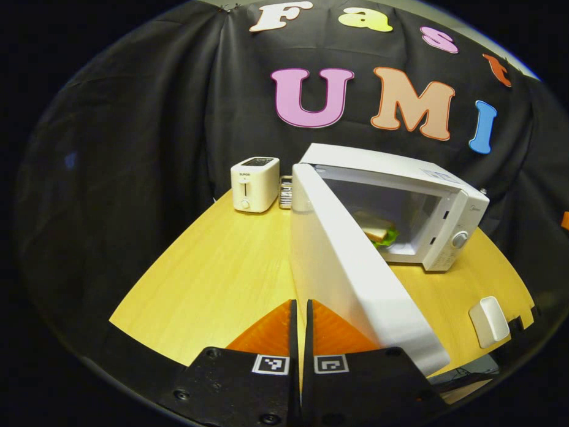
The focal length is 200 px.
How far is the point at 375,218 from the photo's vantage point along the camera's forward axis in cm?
43.9

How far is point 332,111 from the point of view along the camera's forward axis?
623mm

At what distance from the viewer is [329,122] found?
64.9 cm

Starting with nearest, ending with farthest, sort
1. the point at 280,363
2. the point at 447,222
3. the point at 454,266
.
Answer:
the point at 280,363
the point at 447,222
the point at 454,266

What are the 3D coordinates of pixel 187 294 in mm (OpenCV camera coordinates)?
(-191, 172, 314)

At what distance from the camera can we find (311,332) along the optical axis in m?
0.091

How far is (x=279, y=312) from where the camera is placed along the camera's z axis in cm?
11.6

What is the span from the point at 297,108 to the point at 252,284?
2.309 ft

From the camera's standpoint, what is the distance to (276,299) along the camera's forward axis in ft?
1.070

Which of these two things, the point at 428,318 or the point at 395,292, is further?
the point at 428,318

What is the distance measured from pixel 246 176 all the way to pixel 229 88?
51.8 centimetres

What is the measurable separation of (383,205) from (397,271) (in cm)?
22.0

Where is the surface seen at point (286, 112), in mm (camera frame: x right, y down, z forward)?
(-3, -458, 688)

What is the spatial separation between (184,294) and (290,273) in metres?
0.224

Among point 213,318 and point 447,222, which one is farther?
point 447,222

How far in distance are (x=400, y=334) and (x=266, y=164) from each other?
2.047 feet

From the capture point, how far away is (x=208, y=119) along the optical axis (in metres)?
0.720

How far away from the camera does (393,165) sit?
35.2 cm

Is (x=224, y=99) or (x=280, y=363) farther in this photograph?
(x=224, y=99)

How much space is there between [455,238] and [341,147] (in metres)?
0.393

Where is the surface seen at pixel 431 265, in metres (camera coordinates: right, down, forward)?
(0.344, 0.141, 0.351)

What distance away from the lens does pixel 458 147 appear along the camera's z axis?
49.3cm

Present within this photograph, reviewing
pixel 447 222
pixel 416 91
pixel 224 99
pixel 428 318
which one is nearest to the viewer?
pixel 428 318
